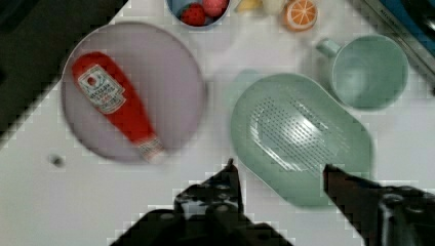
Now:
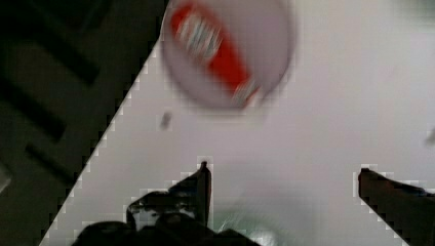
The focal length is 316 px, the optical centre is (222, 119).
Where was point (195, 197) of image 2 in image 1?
on the gripper
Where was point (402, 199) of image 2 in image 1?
on the gripper
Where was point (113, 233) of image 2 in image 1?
on the gripper
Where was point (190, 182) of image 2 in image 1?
on the gripper
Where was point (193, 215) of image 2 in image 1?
on the gripper
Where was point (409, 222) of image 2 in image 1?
on the gripper
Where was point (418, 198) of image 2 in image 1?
on the gripper
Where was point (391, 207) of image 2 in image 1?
on the gripper
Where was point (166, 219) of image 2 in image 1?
on the gripper
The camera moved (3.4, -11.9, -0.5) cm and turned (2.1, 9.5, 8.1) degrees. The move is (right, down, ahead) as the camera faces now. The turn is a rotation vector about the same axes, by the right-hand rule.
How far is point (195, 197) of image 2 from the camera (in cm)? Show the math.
Match in image 1: it moves with the camera, so can't triangulate
Estimated depth ≈ 12.0 cm
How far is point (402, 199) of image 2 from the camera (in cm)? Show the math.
Match in image 1: it moves with the camera, so can't triangulate
Estimated depth ≈ 13.3 cm
